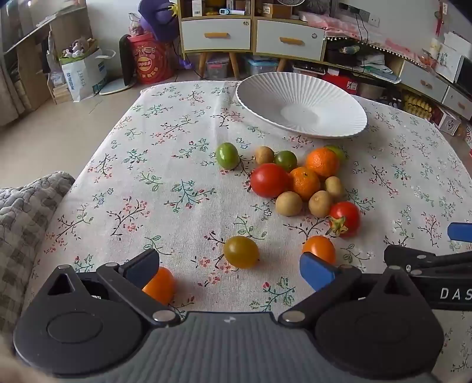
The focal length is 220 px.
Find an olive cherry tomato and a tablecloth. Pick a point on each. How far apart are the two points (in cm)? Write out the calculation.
Olive cherry tomato: at (241, 251), depth: about 17.7 cm
Tablecloth: at (124, 164), depth: about 27.3 cm
Difference across the image: about 17.8 cm
Depth difference = 27.3 - 17.7 = 9.6 cm
Total distance = sqrt(difference across the image^2 + depth difference^2) = sqrt(17.8^2 + 9.6^2) = 20.2 cm
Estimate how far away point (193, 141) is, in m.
0.294
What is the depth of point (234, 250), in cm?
17.8
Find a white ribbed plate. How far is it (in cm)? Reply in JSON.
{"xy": [301, 100], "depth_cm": 34.3}
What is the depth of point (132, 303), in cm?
6.6
